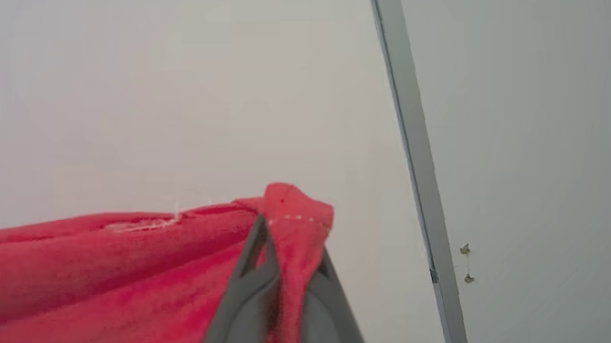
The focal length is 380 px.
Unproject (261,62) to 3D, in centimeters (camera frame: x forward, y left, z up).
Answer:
(42.0, 4.8, 12.0)

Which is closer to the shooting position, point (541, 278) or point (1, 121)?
point (1, 121)

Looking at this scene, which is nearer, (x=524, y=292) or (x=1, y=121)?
(x=1, y=121)

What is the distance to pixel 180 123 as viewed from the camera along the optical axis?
1.315 ft

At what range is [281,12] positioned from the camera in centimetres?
42.1

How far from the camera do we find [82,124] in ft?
1.287

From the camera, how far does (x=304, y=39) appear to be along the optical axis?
425 mm

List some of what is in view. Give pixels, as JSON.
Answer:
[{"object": "garment", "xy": [16, 307]}, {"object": "thin grey pole", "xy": [405, 106]}]

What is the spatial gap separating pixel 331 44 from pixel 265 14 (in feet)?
0.264

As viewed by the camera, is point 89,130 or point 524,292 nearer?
point 89,130

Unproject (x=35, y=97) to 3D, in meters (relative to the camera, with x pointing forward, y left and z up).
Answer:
(0.396, 0.294, 0.080)

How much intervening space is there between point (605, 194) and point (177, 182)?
506mm

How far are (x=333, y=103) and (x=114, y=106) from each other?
0.238 m

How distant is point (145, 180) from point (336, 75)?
22.9 centimetres

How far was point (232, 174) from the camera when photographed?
1.122 feet

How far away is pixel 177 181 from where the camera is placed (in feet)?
1.112

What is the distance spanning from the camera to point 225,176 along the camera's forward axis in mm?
340

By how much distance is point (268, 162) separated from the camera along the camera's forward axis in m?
0.359
